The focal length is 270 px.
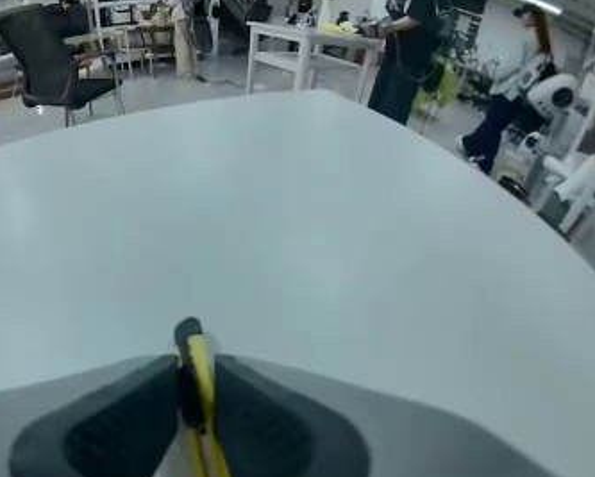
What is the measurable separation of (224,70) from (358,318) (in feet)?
13.825

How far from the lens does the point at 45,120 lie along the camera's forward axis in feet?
5.368

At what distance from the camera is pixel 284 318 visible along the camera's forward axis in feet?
0.490

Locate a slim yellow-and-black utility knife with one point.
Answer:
[199, 431]

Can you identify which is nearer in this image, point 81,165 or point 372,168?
point 81,165

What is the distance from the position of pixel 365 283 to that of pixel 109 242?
170 mm

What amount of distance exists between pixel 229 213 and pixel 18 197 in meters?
0.186

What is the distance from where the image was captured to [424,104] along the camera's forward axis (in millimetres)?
3500

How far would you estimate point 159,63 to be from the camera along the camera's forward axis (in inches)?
130.54

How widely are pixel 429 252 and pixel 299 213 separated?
10.8 centimetres

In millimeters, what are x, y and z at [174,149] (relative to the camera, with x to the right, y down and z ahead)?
(-117, -89, 237)

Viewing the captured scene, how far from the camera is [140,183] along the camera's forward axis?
0.192 metres

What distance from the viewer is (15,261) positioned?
0.367 ft

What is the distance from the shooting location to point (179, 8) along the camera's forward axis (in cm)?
217.1

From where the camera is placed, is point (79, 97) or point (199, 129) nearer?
point (199, 129)

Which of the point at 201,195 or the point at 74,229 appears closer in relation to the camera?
the point at 74,229

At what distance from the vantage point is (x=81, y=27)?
242.0 cm

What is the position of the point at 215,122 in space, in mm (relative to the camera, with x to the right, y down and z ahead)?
(-91, -139, 293)
